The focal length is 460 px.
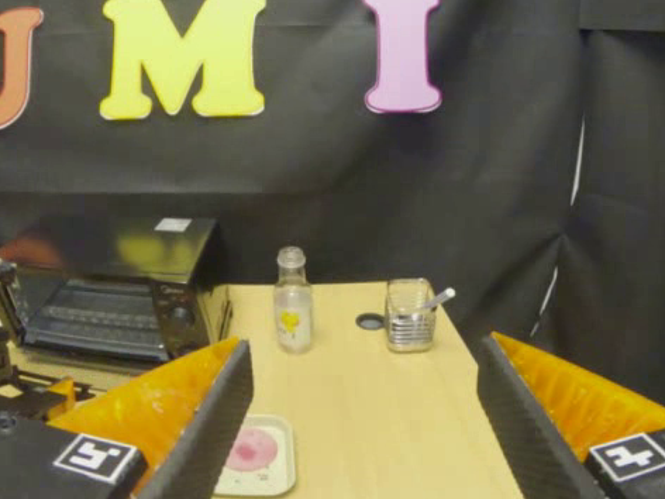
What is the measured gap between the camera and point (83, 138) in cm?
81.6

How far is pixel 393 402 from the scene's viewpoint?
592mm

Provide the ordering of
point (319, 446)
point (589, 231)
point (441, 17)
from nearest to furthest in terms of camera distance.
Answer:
point (319, 446) → point (441, 17) → point (589, 231)

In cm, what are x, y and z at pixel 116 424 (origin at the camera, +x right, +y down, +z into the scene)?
(-5.4, 5.3, 9.8)

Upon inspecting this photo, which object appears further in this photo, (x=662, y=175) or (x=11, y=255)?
(x=662, y=175)

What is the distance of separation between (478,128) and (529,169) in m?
0.16

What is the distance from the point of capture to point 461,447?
19.73 inches

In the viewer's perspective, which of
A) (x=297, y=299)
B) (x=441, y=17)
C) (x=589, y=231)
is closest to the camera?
(x=297, y=299)

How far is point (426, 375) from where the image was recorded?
25.45 inches

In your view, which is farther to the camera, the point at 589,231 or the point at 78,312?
the point at 589,231

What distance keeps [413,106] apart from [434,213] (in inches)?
10.39

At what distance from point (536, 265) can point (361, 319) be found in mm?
520

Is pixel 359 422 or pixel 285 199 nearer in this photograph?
pixel 359 422

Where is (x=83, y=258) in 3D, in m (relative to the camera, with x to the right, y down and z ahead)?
(-0.355, 0.029, 0.579)

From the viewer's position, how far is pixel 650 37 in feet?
2.04

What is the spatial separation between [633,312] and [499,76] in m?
0.65

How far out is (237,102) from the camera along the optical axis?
0.84 metres

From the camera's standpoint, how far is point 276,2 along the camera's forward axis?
0.77 metres

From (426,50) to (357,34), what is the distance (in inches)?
5.72

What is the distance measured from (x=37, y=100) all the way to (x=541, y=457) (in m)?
1.00

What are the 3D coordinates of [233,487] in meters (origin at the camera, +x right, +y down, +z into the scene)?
(-0.115, 0.316, 0.445)

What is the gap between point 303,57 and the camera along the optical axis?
0.81 m

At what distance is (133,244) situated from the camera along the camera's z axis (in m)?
0.63
